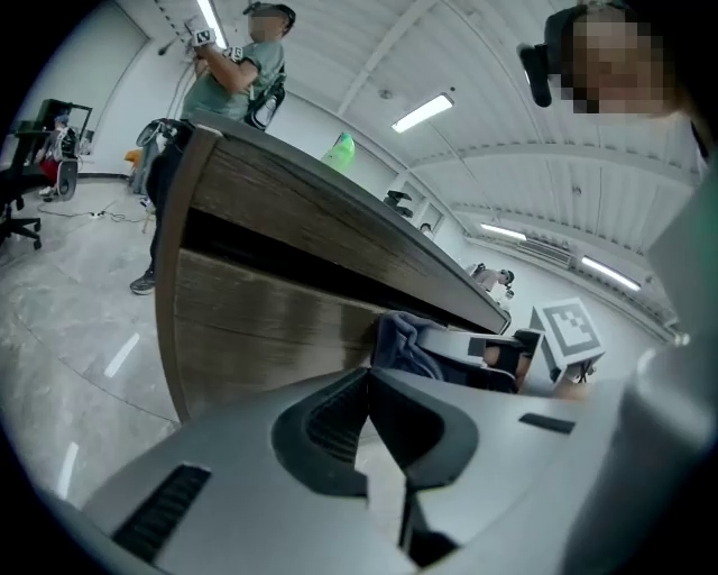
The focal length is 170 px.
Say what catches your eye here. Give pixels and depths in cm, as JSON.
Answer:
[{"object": "cabinet door", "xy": [270, 327], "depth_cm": 14.3}]

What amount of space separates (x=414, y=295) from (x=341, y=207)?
0.431ft

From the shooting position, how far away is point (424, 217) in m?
4.16

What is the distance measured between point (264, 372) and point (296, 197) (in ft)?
0.59

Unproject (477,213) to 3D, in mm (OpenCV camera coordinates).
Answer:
(2790, -1769, 3441)

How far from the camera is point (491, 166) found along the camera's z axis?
6.641 feet

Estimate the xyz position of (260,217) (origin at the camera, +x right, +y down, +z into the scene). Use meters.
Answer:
(-0.069, -0.048, 0.102)

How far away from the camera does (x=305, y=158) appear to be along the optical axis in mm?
98

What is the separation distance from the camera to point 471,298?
0.877ft

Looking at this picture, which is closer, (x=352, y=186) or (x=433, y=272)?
(x=352, y=186)

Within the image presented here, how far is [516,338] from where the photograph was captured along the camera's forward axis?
0.12 meters

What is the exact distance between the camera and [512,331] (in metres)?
3.24

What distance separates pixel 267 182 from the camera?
0.308 feet

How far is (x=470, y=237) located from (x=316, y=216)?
5.83m

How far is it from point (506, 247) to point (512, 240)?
0.23 m

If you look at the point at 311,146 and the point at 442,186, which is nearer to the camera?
the point at 311,146

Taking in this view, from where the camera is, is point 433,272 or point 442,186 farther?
point 442,186

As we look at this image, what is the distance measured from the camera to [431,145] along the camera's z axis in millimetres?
2445
